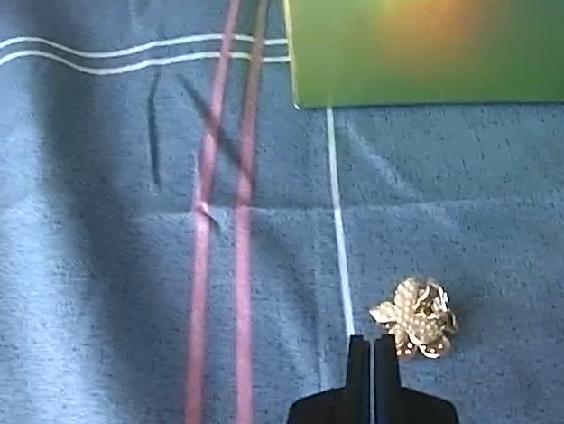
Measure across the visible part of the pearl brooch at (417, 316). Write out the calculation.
True span ≈ 2.3 cm
Opposite edges: (396, 286), (443, 353)
Apparent span = sqrt((443 - 396)^2 + (353 - 286)^2) = 82 px
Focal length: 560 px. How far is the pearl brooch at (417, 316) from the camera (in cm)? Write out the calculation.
Distance from the camera = focal length * true span / apparent span = 560 * 2.3 / 82 = 15.7 cm
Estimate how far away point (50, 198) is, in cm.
18.0
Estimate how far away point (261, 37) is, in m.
0.240
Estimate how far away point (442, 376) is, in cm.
14.6
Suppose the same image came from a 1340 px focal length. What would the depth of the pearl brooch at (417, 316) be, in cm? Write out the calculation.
Distance from the camera = focal length * true span / apparent span = 1340 * 2.3 / 82 = 37.6 cm
